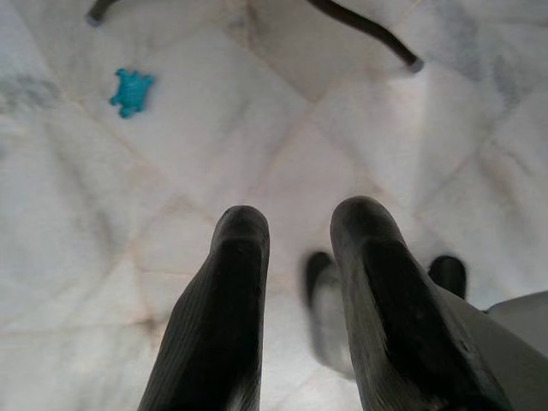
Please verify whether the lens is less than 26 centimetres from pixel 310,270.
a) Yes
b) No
b
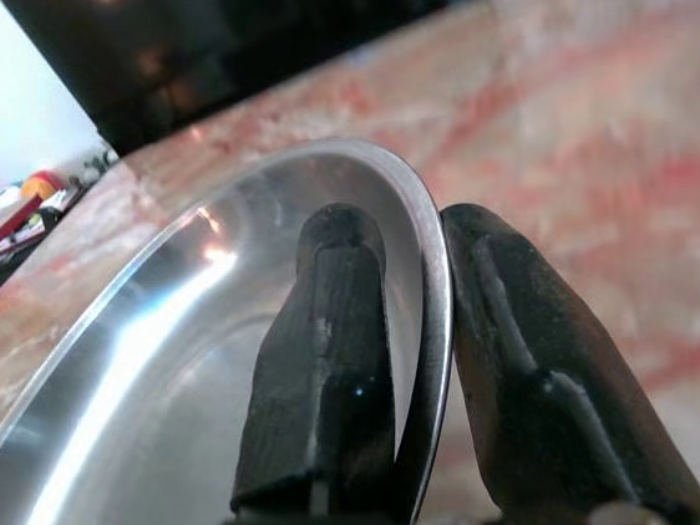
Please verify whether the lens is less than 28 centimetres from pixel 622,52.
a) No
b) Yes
a
